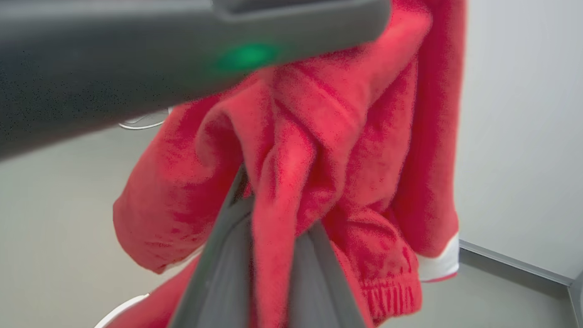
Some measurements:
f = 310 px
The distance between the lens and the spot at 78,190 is 32 in.
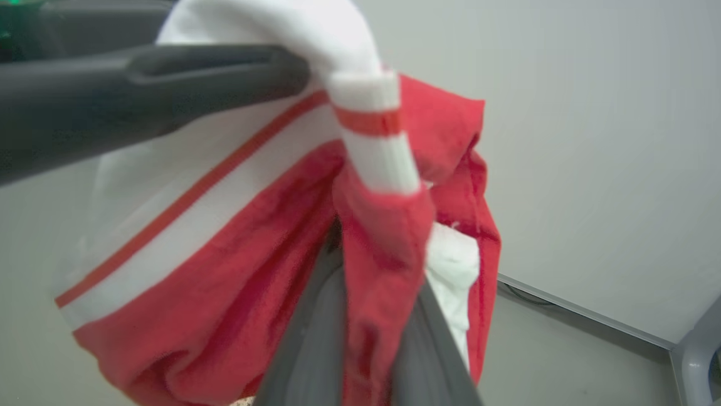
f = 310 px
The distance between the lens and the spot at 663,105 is 15 in.
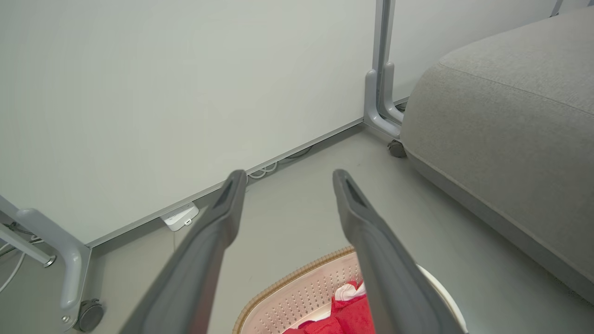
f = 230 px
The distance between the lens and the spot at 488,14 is 33 in.
